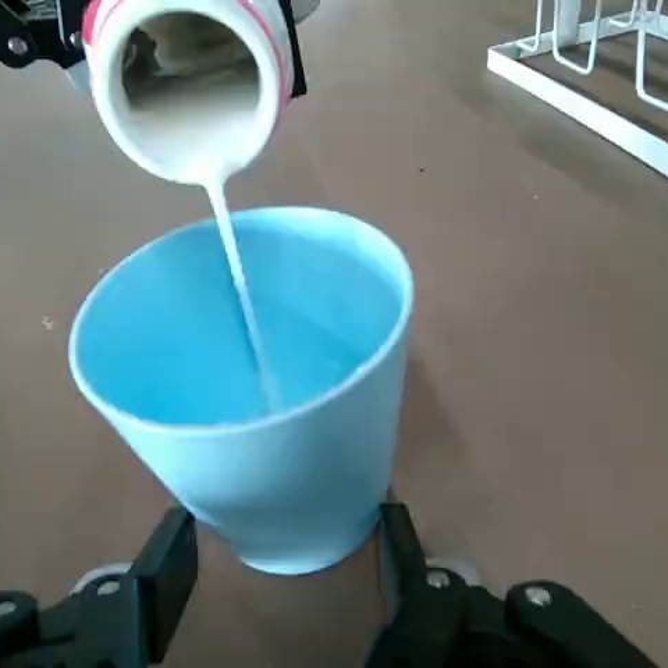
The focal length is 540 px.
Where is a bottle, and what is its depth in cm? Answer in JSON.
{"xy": [191, 75], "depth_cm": 13.6}
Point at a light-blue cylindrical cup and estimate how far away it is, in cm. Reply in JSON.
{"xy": [287, 480], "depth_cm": 10.5}
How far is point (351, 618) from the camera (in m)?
0.146
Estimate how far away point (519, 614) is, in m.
0.096
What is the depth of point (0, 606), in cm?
9.9
